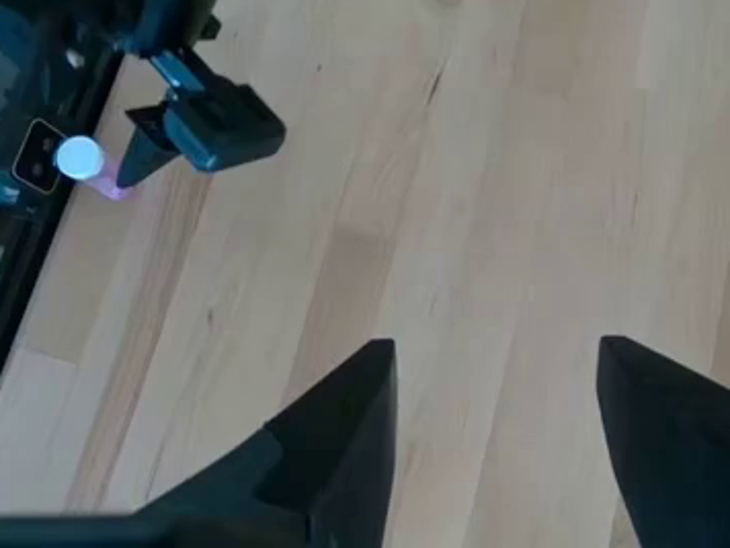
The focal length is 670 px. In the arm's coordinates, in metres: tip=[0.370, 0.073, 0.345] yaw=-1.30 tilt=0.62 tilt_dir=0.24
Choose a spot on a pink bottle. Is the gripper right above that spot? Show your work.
Pink bottle: at (89, 167)
Going straight down, the gripper lands at: (441, 418)
Error right in the picture ≈ -0.226 m
Error up in the picture ≈ 0.152 m
Picture right, in the arm's axes = (cos(yaw), sin(yaw)) = (cos(-1.30), sin(-1.30)) = (0.267, -0.964)
Picture up, in the arm's axes = (-sin(yaw), cos(yaw)) = (0.964, 0.267)
Move = error right × picture right + error up × picture up = -0.226 × (0.267, -0.964) + 0.152 × (0.964, 0.267) = (0.086, 0.258) m
Goal = tip + move = (0.370, 0.073) + (0.086, 0.258) = (0.456, 0.331) m
Length of the move = √(0.086² + 0.258²) = 0.272 m
Lined up (within 0.02 m)? 0.272 ≥ 0.02, so no
